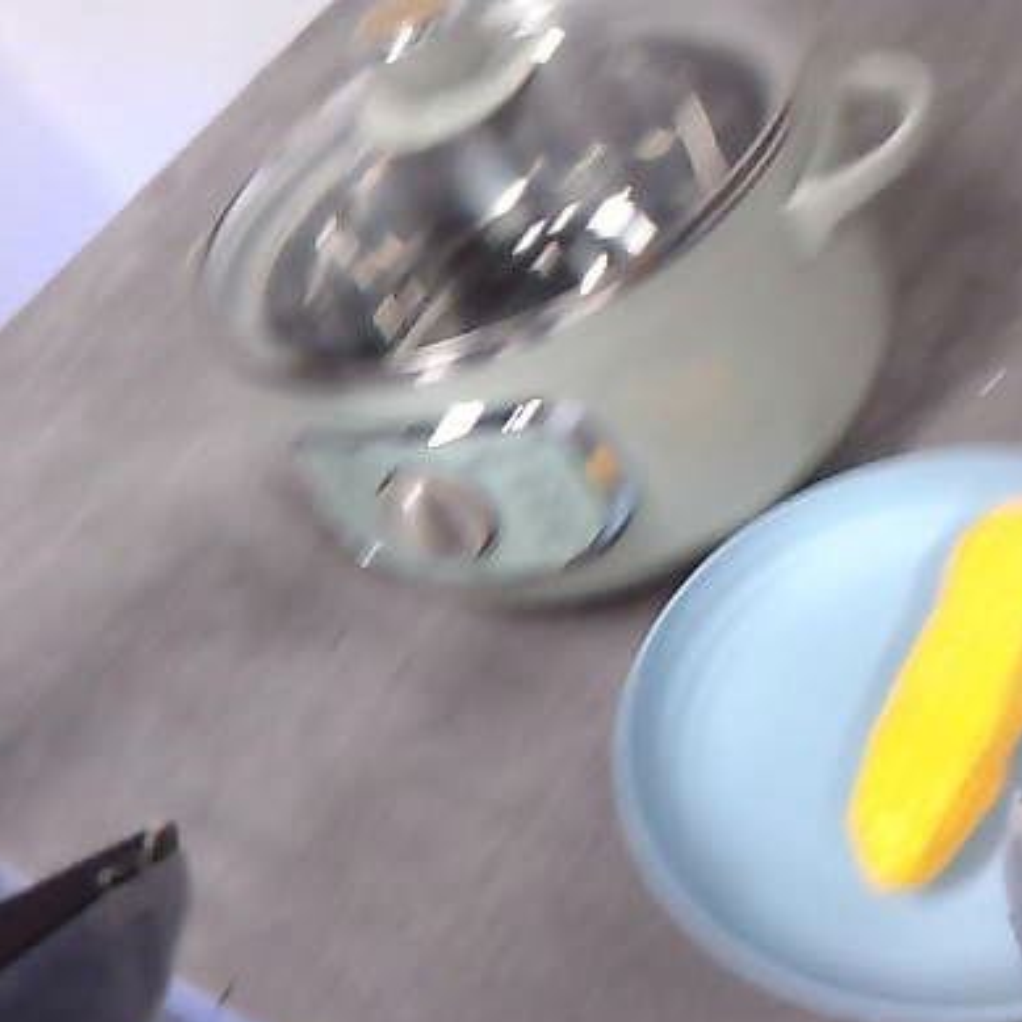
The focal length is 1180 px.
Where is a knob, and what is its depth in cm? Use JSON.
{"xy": [437, 513], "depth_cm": 39.5}
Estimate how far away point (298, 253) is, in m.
0.492
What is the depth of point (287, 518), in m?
0.576
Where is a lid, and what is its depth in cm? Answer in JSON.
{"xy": [513, 156], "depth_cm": 51.0}
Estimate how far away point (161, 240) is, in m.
0.839
